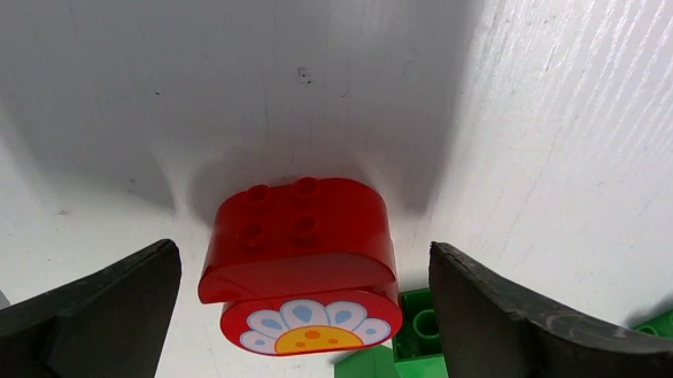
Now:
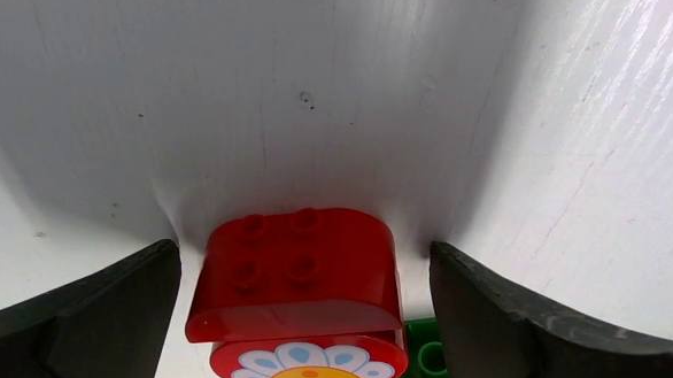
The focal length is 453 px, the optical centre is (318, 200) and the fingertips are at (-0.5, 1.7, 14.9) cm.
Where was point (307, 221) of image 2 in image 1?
[306, 188]
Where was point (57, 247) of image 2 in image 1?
[78, 224]
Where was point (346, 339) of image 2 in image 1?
[345, 295]
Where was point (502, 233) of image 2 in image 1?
[485, 198]
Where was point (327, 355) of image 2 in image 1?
[328, 313]
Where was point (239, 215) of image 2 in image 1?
[245, 186]
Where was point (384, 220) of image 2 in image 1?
[376, 188]
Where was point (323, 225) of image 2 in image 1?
[321, 192]
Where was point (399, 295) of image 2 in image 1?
[393, 260]
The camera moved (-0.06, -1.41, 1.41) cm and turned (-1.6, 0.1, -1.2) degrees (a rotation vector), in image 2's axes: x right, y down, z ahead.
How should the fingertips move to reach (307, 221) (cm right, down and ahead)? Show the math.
Same point in image 1: (306, 188)
Lens distortion: small
Without the rotation = (306, 188) rotated by (1.6, -0.1, 1.2) degrees = (306, 175)
Parallax in y = 175 - 221 = -46 px
Pixels from centre = 175 - 200 = -25 px
Depth = (focal length · move down - pixels from centre · move ahead) / parallax = (453 · (-1.41) - (-25) · 1.41) / (-46) = (-638.73 - (-35.25)) / (-46) = -603.48 / (-46) = 13.1 cm
Right of the camera = (x - centre x) · depth / focal length = (307 - 318) · 13.1 / 453 = -0.3 cm
Down from the camera = (y - centre y) · depth / focal length = (221 - 200) · 13.1 / 453 = 0.6 cm
From the fingertips = (right, down, depth) - fingertips = (-0.3, 0.6, 13.1) - (-0.5, 1.7, 14.9) = (0.2, -1.1, -1.8) cm
Between the fingers? no
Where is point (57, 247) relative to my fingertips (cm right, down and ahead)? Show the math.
Same point in image 1: (78, 224)
Lens distortion: small
Without the rotation = (78, 224) rotated by (1.6, -0.1, 1.2) degrees = (77, 206)
Parallax in y = 206 - 247 = -41 px
Pixels from centre = 206 - 200 = 6 px
Depth = (focal length · move down - pixels from centre · move ahead) / parallax = (453 · (-1.41) - 6 · 1.41) / (-41) = (-638.73 - 8.46) / (-41) = -647.19 / (-41) = 15.8 cm
Right of the camera = (x - centre x) · depth / focal length = (57 - 318) · 15.8 / 453 = -9.1 cm
Down from the camera = (y - centre y) · depth / focal length = (247 - 200) · 15.8 / 453 = 1.6 cm
From the fingertips = (right, down, depth) - fingertips = (-9.1, 1.6, 15.8) - (-0.5, 1.7, 14.9) = (-8.6, -0.1, 0.9) cm
Between the fingers? no
